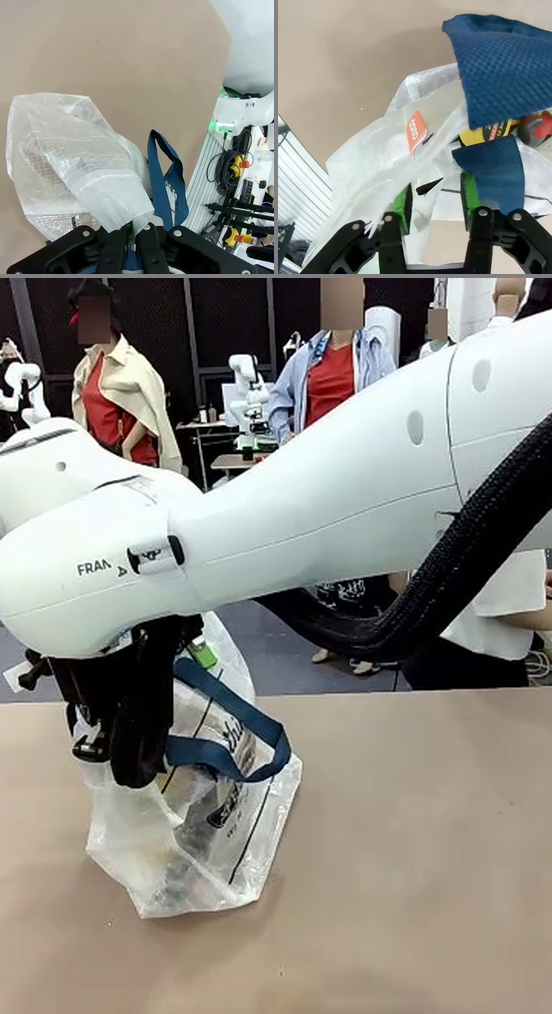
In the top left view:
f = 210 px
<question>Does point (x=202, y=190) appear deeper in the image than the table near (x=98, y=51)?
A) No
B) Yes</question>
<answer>B</answer>
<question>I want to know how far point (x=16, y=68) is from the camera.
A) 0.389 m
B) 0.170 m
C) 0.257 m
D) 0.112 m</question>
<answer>C</answer>
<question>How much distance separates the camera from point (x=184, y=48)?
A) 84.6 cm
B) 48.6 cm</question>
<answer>B</answer>
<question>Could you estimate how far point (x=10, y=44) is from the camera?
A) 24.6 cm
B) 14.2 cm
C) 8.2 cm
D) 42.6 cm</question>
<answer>A</answer>
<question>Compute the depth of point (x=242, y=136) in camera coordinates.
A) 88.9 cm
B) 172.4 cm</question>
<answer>A</answer>
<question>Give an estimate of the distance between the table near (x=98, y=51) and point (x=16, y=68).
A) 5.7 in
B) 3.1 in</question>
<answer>A</answer>
